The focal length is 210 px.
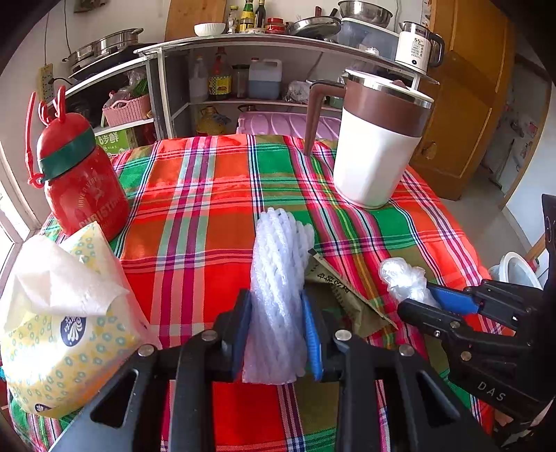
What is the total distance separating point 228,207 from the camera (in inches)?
7.80

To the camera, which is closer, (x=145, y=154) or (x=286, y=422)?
(x=286, y=422)

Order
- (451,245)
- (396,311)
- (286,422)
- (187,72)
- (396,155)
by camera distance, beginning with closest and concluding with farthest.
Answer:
(286,422) < (396,311) < (396,155) < (451,245) < (187,72)

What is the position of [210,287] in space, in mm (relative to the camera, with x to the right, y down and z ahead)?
(-46, 34, 144)

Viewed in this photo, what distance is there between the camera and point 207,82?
0.778 meters

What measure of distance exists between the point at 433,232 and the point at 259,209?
7.85 inches

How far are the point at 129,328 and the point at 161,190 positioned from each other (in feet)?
0.563

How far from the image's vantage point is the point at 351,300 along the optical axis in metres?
0.126

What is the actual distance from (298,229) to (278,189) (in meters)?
0.089

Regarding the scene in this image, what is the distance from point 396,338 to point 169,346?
15.8 cm

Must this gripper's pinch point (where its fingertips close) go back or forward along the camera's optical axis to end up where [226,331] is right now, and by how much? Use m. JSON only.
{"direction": "back", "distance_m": 0.049}

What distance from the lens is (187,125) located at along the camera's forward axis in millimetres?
937

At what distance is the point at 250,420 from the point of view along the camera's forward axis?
0.090 meters

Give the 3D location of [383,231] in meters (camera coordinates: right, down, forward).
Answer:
(0.106, -0.007, 0.191)

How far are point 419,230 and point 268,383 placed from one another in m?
0.212

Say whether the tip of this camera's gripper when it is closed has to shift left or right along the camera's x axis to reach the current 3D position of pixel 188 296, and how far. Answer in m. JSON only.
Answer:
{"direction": "left", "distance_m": 0.061}

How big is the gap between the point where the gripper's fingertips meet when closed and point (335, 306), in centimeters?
4.4

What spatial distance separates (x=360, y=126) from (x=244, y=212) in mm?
132

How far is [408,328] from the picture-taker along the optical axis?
0.131 m

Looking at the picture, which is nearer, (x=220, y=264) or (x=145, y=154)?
(x=220, y=264)

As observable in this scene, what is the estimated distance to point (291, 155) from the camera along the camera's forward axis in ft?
0.858

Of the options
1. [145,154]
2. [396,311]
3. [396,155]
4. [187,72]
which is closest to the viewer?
[396,311]

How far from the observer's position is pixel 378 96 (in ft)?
0.423

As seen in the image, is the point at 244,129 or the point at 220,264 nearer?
the point at 220,264

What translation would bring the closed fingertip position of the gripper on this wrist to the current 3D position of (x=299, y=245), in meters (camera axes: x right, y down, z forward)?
(0.016, -0.031, 0.006)

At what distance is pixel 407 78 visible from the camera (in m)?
0.761

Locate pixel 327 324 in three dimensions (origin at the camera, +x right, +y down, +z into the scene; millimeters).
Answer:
(23, 37, 86)
